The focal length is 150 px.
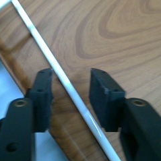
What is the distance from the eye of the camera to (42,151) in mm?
108

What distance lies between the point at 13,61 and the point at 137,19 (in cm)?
11.2

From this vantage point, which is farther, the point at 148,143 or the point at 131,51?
the point at 131,51

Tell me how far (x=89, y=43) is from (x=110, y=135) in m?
0.075

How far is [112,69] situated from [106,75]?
1.38 inches

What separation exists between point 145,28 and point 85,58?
6.1 centimetres

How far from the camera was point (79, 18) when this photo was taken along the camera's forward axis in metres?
0.126

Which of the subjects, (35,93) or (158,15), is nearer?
(35,93)

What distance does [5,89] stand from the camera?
0.356 feet

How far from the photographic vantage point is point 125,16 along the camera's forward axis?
134 mm

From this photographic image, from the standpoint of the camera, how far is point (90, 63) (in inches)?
4.76

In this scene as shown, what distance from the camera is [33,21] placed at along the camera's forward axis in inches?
4.64

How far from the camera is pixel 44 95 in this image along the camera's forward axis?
7.0cm

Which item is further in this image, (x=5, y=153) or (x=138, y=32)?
(x=138, y=32)

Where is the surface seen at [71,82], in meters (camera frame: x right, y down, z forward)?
(-0.007, 0.002, 0.116)

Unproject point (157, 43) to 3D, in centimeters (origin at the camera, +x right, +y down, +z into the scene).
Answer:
(6.6, -3.2, 13.5)

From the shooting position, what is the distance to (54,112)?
110 millimetres
